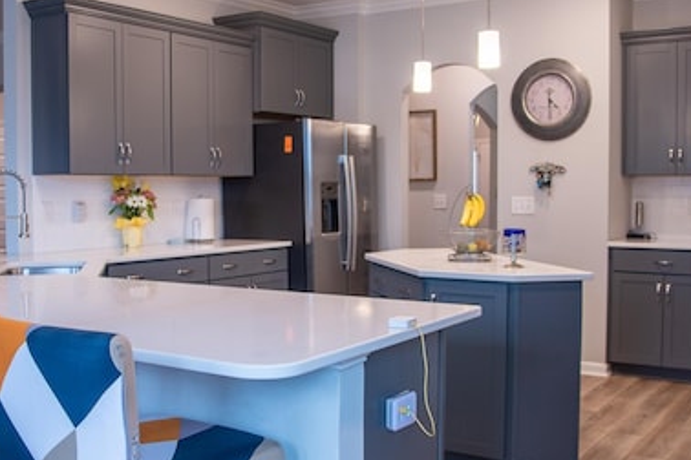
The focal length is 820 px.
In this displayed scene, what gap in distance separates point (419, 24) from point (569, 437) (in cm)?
349

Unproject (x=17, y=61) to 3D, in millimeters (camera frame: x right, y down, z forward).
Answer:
(-1847, -953, 4489)

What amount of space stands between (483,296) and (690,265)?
2.46 m

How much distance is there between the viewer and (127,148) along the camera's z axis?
15.8ft

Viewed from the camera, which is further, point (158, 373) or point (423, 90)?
point (423, 90)

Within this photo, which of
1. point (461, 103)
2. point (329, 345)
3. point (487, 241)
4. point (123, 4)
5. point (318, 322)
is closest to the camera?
point (329, 345)

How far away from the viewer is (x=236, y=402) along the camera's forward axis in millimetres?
2093

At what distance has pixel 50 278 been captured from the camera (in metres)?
3.12

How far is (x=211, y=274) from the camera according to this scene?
16.5 feet

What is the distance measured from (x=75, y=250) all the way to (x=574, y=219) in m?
3.29

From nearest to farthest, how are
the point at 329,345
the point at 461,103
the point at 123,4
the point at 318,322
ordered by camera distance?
the point at 329,345 < the point at 318,322 < the point at 123,4 < the point at 461,103

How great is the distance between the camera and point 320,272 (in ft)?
18.4

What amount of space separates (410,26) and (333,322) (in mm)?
4418

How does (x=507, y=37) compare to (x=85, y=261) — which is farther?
(x=507, y=37)

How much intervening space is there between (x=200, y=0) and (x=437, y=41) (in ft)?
5.73

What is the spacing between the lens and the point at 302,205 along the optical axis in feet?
18.2

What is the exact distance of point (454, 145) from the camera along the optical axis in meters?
7.85

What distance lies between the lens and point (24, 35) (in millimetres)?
4503

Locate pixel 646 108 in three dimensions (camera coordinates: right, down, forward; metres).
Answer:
(2.05, -0.83, 5.81)

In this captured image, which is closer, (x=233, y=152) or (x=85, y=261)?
(x=85, y=261)

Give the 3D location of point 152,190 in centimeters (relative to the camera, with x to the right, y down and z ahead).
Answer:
(-131, -27, 548)

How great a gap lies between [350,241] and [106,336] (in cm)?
439

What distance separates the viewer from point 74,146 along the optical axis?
4454 mm
